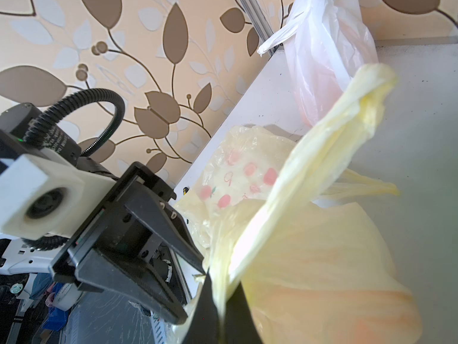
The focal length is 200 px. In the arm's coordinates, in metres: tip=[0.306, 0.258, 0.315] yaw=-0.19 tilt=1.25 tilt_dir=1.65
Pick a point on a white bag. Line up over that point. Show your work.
White bag: pixel (326, 37)
Where the gripper would land: (355, 320)
Error right in the image: about 0.120 m (as if seen from straight overhead; perspective puts the point's pixel left of the landing spot)
Error up in the image: about 0.335 m
Image right, in the arm's axes = (cos(yaw), sin(yaw)) = (cos(-0.19), sin(-0.19)) = (0.982, -0.189)
Image up, in the arm's axes = (-sin(yaw), cos(yaw)) = (0.189, 0.982)
Move = error right * image right + error up * image up = 0.120 * (0.982, -0.189) + 0.335 * (0.189, 0.982) = (0.181, 0.306) m
Goal = tip + move = (0.306, 0.258) + (0.181, 0.306) = (0.487, 0.564) m
Length of the move = sqrt(0.181^2 + 0.306^2) = 0.356 m
Lined up before the move (within 0.02 m)? 0.356 >= 0.02, so no
